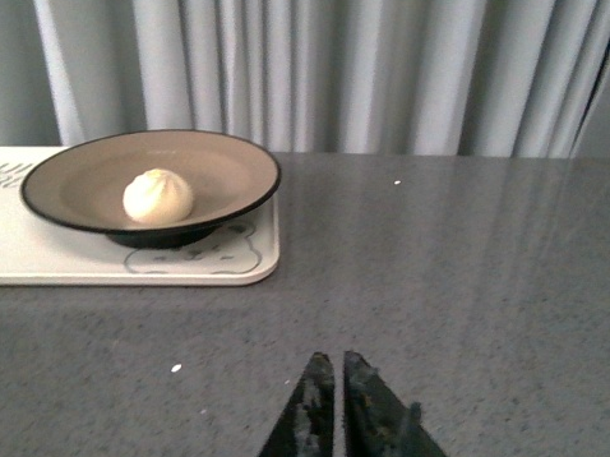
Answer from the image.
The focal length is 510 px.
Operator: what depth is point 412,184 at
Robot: roughly 23.4 inches
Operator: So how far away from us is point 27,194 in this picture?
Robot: roughly 16.2 inches
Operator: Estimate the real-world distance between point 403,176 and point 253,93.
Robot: roughly 8.2 inches
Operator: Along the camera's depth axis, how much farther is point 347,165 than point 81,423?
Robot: roughly 14.2 inches
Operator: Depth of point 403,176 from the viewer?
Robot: roughly 24.2 inches
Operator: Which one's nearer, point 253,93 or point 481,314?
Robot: point 481,314
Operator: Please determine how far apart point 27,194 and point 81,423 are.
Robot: roughly 8.6 inches
